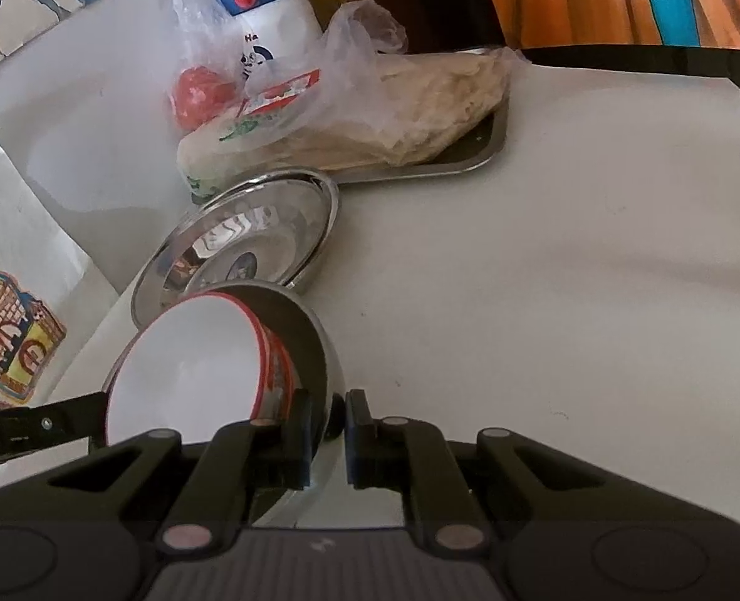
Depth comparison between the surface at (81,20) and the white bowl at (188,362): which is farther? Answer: surface at (81,20)
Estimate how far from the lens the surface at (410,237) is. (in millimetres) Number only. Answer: 300
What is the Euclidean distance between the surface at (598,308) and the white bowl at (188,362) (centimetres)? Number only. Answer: 19.4
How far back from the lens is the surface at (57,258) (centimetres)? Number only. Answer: 33.3
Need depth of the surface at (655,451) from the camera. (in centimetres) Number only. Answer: 16.0
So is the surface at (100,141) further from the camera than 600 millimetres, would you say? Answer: no
